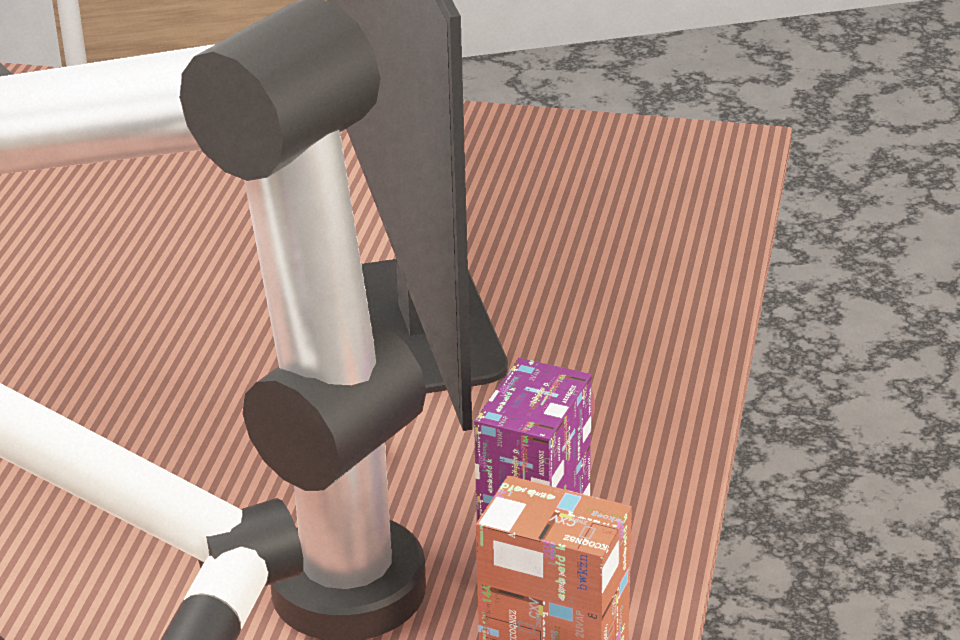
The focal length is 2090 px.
greater camera distance (the spot at (205, 184), the monitor at (423, 196)) - The spot at (205, 184).
the spot at (666, 468) vs the spot at (311, 435) closest - The spot at (311, 435).
measured distance the monitor at (423, 196) to the spot at (248, 465) - 30 cm.
the spot at (248, 465) range from camera - 181 cm.
Distance (the spot at (544, 211), the spot at (311, 435)) - 69 cm.
the spot at (501, 587) distance from viewpoint - 151 cm.
the spot at (507, 461) depth value - 158 cm.
